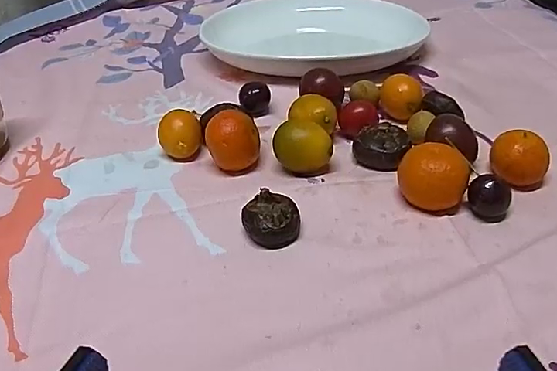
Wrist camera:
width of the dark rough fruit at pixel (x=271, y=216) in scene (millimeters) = 33
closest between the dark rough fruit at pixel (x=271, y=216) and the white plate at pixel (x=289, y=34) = dark rough fruit
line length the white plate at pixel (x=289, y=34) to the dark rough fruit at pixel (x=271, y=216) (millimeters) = 351
